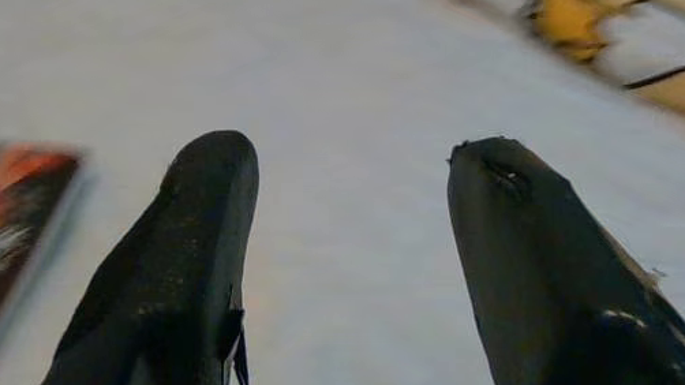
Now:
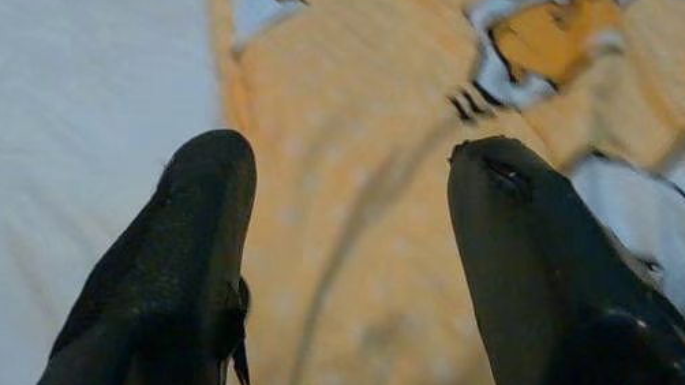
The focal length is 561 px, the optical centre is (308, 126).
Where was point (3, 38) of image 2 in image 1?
[213, 97]
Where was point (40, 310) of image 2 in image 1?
out of view
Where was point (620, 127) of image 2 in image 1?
out of view
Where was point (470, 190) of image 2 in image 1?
on the gripper
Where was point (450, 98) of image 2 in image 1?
out of view
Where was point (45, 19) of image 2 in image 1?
[250, 75]
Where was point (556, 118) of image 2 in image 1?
out of view
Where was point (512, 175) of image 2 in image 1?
on the gripper
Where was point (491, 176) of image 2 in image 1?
on the gripper
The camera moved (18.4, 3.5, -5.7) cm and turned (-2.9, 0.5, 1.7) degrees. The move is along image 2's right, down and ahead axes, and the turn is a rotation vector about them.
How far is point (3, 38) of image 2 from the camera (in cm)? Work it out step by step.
Match in image 1: (213, 97)
Lens distortion: small
Corrected for the turn = (213, 97) rotated by (2.9, -0.5, -1.7) degrees = (206, 71)
Shift in x = 206 - 3 = 203 px
Pixels from centre = 206 - 308 = -102 px
Depth = (focal length * move right - pixels from centre * move ahead) / shift = (561 * 18.4 - (-102) * (-5.7)) / 203 = (10322.4 - 581.4) / 203 = 9741 / 203 = 48.0 cm
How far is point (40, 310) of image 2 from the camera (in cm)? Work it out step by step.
Match in image 1: out of view, so can't triangulate
Estimated depth: about 30.0 cm
